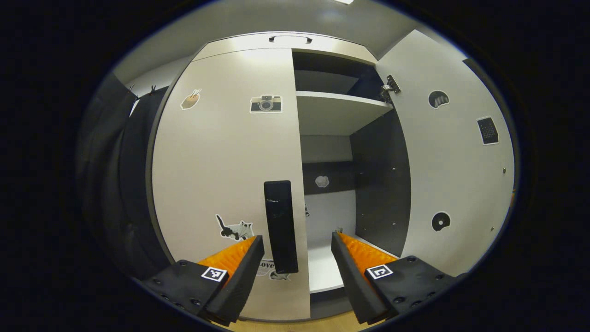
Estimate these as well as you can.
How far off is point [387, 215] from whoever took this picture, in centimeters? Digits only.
35.7
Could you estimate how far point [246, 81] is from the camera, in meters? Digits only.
0.205
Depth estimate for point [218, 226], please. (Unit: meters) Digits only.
0.174
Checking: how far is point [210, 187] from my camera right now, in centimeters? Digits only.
17.9
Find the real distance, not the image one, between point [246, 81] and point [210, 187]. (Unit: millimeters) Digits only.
204
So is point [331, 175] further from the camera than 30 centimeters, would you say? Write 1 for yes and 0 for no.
1
